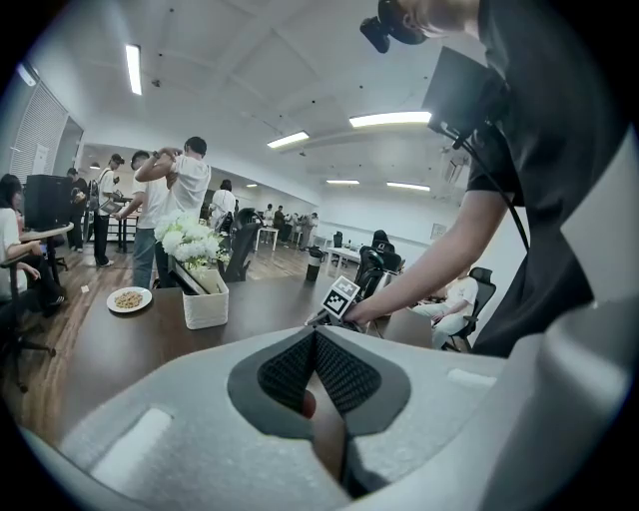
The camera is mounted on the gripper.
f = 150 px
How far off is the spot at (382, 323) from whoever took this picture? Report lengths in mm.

approx. 573 millimeters

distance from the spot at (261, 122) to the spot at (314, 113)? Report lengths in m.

approx. 1.515 meters

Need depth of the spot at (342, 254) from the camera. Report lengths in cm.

approx. 282.4 centimeters

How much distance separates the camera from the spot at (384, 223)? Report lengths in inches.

approx. 189.7 inches

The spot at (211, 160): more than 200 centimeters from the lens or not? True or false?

true

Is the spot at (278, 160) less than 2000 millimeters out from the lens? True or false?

false

